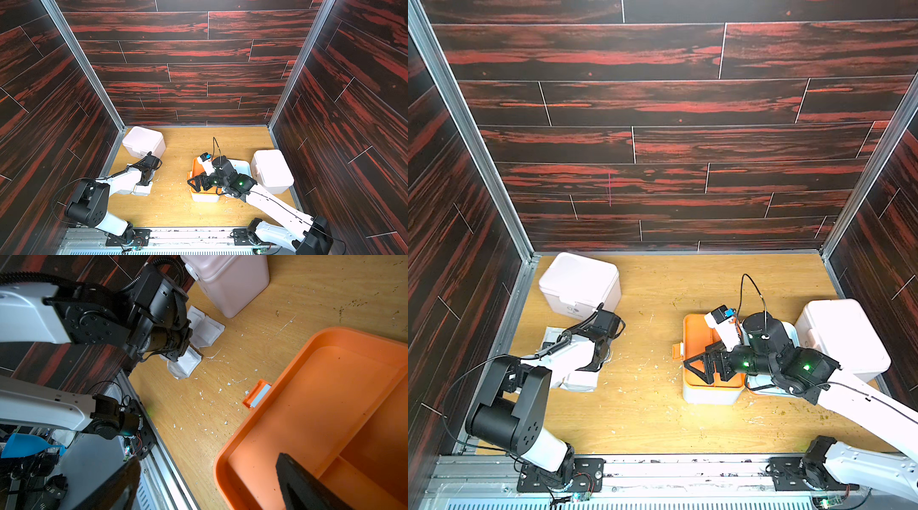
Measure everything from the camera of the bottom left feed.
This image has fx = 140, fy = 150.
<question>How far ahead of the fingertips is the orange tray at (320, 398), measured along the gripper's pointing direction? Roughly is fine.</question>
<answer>8 centimeters</answer>
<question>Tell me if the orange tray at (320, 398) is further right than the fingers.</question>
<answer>yes</answer>
